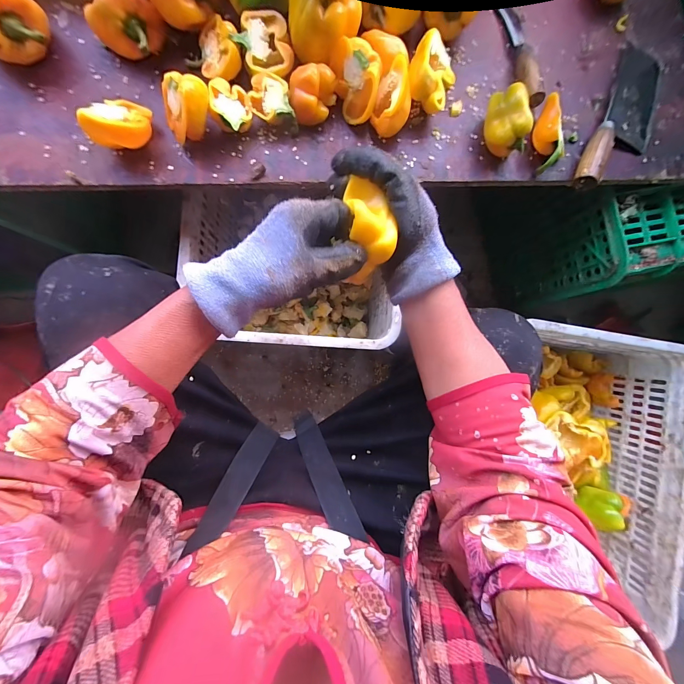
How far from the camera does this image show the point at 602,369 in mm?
702

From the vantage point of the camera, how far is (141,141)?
39.0 cm

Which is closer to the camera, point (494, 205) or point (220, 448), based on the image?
point (220, 448)

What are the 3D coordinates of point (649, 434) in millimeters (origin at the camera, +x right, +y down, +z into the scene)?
(599, 181, 608)

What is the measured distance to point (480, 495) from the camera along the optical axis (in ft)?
0.798

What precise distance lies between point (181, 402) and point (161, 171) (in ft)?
0.985

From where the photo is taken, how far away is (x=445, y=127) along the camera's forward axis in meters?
0.439

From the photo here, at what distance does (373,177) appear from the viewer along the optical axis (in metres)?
0.268

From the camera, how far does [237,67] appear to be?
0.399 meters

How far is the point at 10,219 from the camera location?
445 millimetres

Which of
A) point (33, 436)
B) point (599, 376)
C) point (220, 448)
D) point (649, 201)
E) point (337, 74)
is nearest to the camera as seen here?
point (33, 436)

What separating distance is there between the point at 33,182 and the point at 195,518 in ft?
1.519

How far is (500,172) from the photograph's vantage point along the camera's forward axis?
438mm

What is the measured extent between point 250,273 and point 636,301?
109.2 cm

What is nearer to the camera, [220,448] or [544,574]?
[544,574]

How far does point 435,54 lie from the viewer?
0.401 m

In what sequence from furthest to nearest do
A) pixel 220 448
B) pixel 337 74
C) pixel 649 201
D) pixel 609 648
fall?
pixel 649 201 → pixel 337 74 → pixel 220 448 → pixel 609 648

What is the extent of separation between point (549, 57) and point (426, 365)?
0.516m

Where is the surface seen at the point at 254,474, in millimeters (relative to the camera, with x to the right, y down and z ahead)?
(-99, 150, 353)

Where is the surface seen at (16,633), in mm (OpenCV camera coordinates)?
(-147, 131, 141)

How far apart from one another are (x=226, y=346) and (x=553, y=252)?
2.427 ft

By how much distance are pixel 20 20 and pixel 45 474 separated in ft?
1.778

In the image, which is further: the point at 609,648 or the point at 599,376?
the point at 599,376
